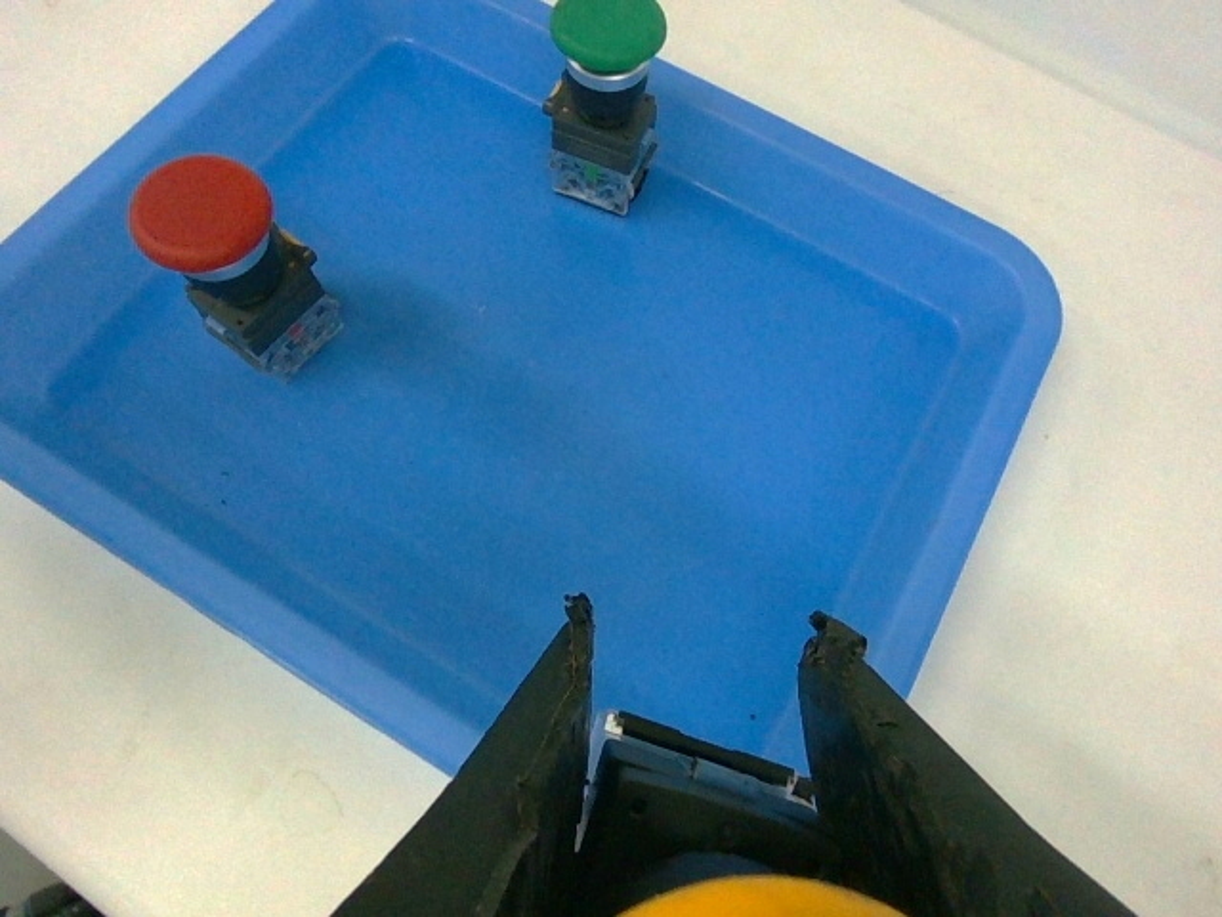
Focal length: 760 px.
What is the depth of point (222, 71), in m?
0.287
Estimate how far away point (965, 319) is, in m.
0.295
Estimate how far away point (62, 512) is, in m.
0.224
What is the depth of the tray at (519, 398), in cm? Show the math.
Physical size ≈ 32.4 cm
Endpoints: (79, 178), (943, 610)
Size in pixels = √((943 - 79)² + (610 - 178)²) = 966 px
Distance = focal length · physical size / size in pixels = 760 · 32.4 / 966 = 25.5 cm
